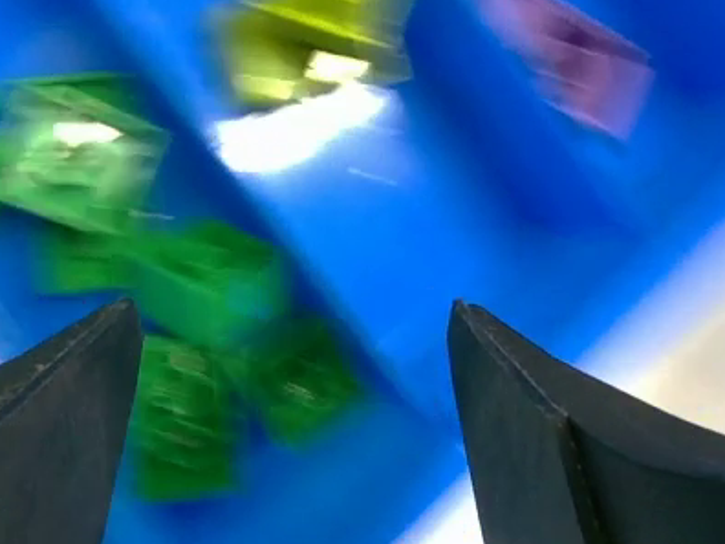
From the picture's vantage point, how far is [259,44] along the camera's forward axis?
21.2 cm

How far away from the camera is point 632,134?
0.26m

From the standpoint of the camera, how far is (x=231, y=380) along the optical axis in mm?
217

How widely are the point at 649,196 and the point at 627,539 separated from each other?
167mm

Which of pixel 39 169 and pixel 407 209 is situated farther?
pixel 407 209

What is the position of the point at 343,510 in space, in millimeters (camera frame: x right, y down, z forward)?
(-5, 57, 177)

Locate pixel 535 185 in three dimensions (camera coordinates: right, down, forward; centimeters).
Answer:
(5.6, -2.8, 23.3)

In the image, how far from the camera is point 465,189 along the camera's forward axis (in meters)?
0.26

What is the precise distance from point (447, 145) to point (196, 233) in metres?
0.10

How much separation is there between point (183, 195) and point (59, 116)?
4.7cm

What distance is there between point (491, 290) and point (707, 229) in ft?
0.22

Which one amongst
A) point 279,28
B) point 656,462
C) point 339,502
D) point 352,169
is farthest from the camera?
point 352,169

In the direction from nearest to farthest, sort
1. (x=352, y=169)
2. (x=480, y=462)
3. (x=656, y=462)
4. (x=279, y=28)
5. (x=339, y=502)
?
(x=656, y=462) < (x=480, y=462) < (x=339, y=502) < (x=279, y=28) < (x=352, y=169)

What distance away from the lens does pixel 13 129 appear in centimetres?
18.9

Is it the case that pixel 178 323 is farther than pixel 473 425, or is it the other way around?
pixel 178 323

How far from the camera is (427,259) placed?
25.4 cm

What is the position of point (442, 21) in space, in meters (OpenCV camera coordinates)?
(0.024, -0.075, 0.211)

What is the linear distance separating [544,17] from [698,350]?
152 millimetres

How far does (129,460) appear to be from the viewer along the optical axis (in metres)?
0.20

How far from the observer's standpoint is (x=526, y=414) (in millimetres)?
97

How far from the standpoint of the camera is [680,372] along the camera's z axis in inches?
11.79

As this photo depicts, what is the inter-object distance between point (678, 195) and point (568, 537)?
0.481 ft

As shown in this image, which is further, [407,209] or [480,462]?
[407,209]
